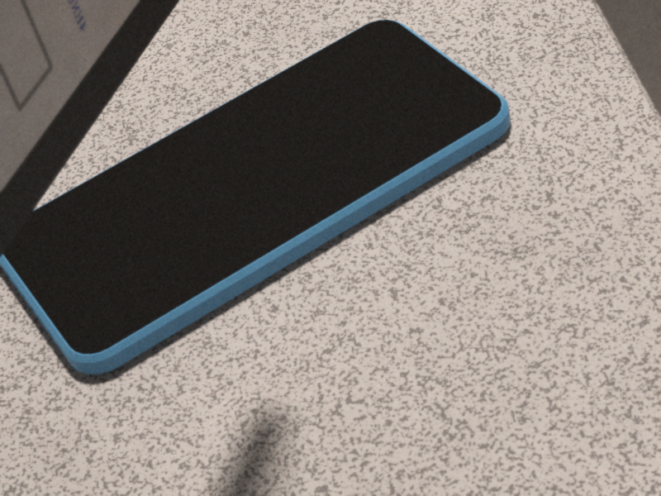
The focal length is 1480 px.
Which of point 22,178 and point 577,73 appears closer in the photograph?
point 22,178

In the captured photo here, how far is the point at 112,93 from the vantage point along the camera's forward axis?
0.323 m

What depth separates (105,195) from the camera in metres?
0.469

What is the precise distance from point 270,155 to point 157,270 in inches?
2.19

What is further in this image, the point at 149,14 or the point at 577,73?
the point at 577,73

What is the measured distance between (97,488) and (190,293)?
6.5 cm

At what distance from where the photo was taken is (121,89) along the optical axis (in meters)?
0.522

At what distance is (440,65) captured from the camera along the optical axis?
48.0cm

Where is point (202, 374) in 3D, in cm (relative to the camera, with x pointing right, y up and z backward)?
(-3.6, -3.6, -41.7)

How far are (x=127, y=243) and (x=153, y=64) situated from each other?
10.2cm

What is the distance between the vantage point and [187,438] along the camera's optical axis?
1.316ft

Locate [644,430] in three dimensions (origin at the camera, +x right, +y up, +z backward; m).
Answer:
(0.079, -0.046, -0.371)

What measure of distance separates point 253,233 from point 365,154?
0.044 metres

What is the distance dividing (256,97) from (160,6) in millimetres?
153

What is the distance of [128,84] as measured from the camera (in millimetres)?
524

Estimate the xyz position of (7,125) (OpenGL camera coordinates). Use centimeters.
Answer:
(-6.3, 2.4, -28.9)

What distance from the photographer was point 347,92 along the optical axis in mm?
481

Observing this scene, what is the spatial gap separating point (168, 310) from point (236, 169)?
60 mm

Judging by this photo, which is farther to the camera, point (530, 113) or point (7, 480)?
point (530, 113)

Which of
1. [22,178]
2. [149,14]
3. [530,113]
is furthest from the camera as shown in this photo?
[530,113]

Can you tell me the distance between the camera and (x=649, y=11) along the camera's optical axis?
71.61 inches

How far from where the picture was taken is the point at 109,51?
320 millimetres

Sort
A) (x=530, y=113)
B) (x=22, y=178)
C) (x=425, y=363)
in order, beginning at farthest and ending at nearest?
(x=530, y=113), (x=425, y=363), (x=22, y=178)
